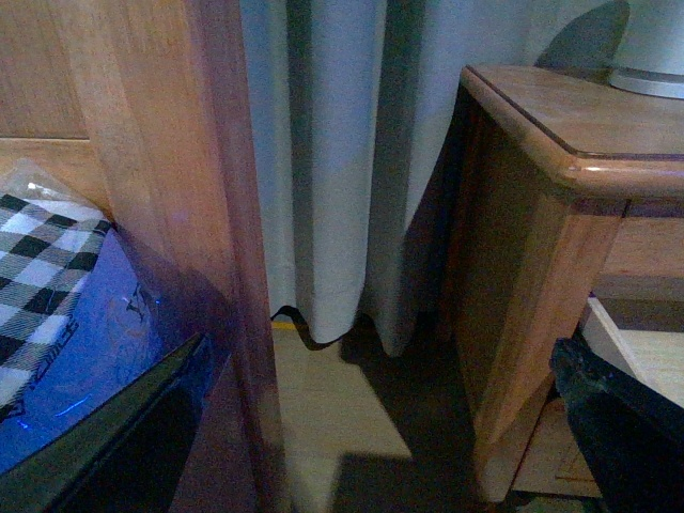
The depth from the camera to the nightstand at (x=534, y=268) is 0.367 m.
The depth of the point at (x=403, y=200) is 0.671 m.
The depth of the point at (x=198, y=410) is 0.094 m.
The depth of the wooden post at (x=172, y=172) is 0.228 m.
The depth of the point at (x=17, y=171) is 0.234 m.
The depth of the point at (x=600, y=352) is 0.328 m.
